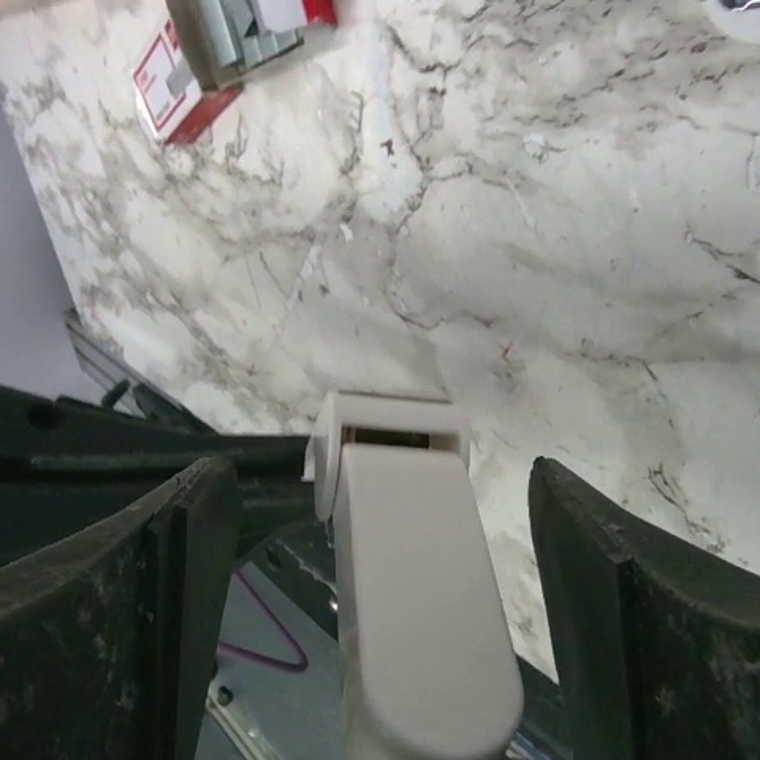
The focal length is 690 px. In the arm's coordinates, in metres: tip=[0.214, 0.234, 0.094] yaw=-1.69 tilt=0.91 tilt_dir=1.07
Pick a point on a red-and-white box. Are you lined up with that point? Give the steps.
Red-and-white box: pixel (181, 111)
Going straight down, the gripper lands at: (382, 471)
Error right in the picture ≈ -0.212 m
Error up in the picture ≈ 0.036 m
Picture right, in the arm's axes = (cos(yaw), sin(yaw)) = (cos(-1.69), sin(-1.69)) = (-0.119, -0.993)
Picture up, in the arm's axes = (-sin(yaw), cos(yaw)) = (0.993, -0.119)
Move = error right · picture right + error up · picture up = -0.212 · (-0.119, -0.993) + 0.036 · (0.993, -0.119) = (0.061, 0.206) m
New position = tip + move = (0.214, 0.234) + (0.061, 0.206) = (0.275, 0.440) m
Length of the move = √(0.061² + 0.206²) = 0.215 m
Lined up (within 0.02 m)? 0.215 ≥ 0.02, so no
